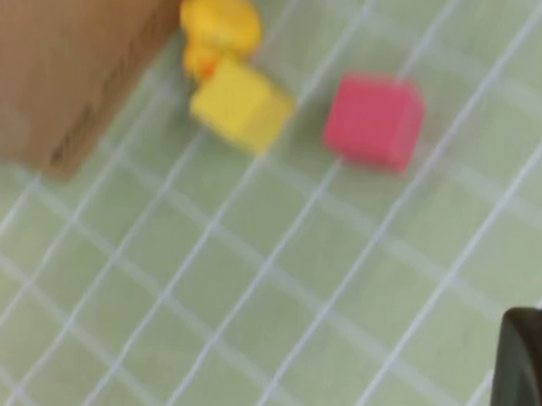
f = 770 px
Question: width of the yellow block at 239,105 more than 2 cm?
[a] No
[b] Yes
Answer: [b] Yes

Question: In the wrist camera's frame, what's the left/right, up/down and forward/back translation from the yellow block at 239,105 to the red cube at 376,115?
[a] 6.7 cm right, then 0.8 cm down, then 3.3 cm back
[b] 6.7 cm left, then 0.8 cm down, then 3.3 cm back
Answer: [a] 6.7 cm right, then 0.8 cm down, then 3.3 cm back

